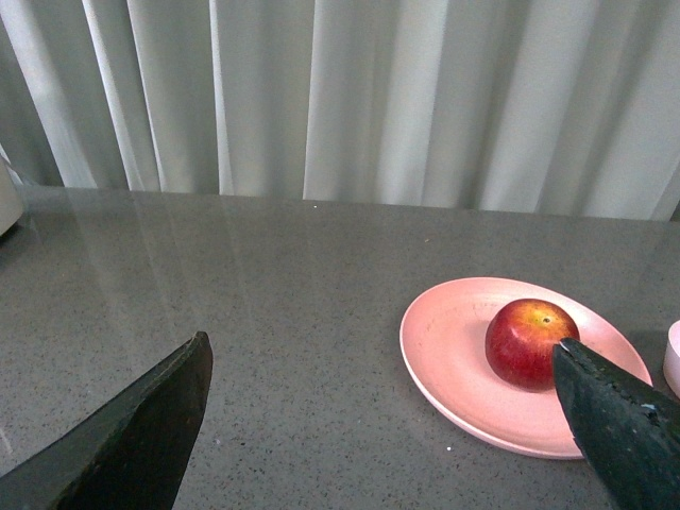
Should the camera swing right or left to carry the plate at x=447, y=319 away from the centre of the view?
left
For the slowest grab of the plate at x=447, y=319, should the gripper parked at the left or right edge of the picture be used?
left
